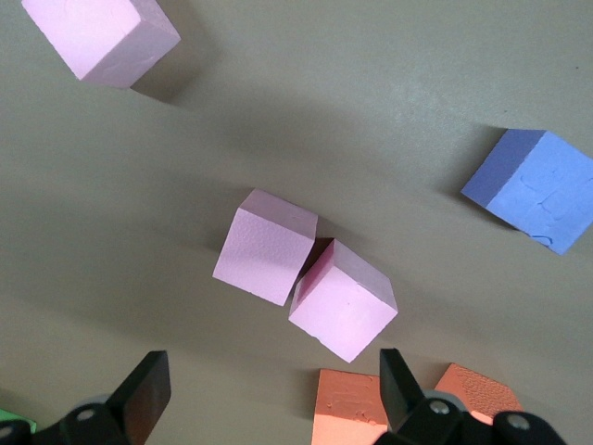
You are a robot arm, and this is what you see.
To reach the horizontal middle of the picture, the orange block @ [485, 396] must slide left.
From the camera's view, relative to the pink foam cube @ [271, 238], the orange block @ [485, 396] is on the right.
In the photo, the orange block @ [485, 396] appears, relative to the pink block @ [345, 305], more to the right.
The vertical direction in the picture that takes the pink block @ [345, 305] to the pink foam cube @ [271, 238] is up.
